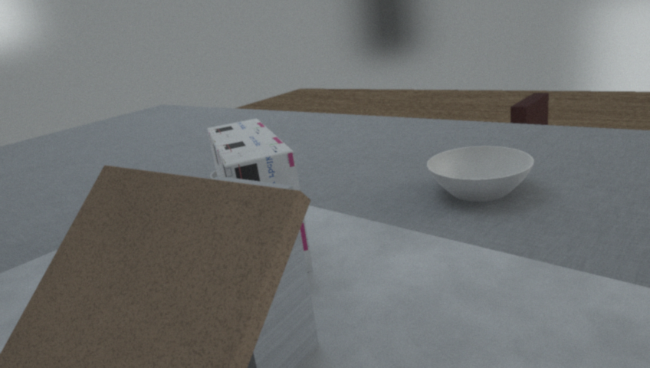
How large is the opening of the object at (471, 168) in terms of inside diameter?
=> 8.5 cm
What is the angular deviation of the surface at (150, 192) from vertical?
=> 48°
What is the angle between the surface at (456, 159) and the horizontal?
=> 58°
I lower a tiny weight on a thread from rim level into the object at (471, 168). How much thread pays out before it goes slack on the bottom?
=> 2.4 cm
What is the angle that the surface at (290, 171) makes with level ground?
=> 90°
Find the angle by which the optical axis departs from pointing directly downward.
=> 70°
